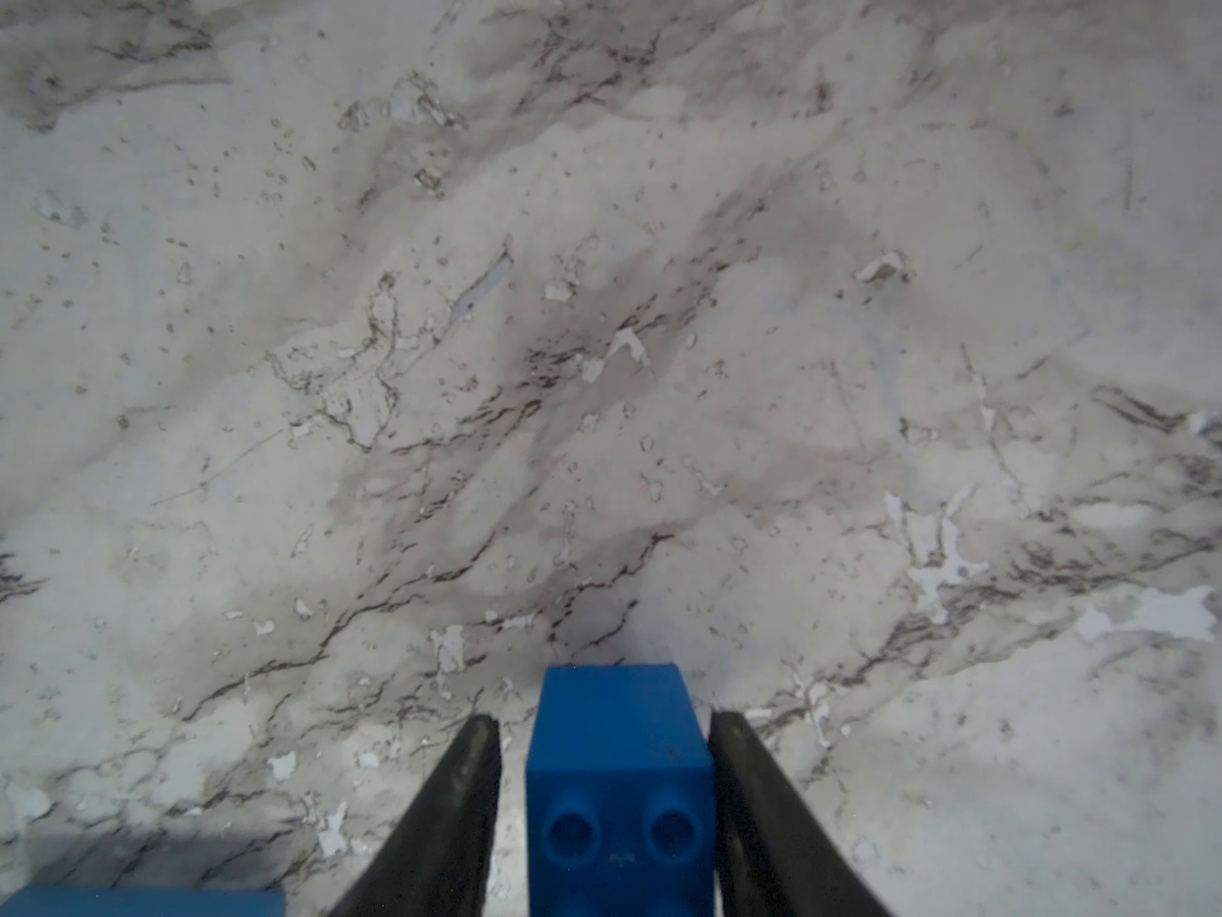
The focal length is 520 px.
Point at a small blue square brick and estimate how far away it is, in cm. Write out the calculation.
Pixel: (619, 766)
Endpoints: (526, 790), (713, 790)
Size in the image = 713 − 526 = 187 px
True size ≈ 2.9 cm
Depth = focal length × true size ÷ size in the image = 520 × 2.9 ÷ 187 = 8.1 cm
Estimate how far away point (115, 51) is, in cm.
11.9
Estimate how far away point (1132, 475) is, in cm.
12.1
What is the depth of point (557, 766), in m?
0.08
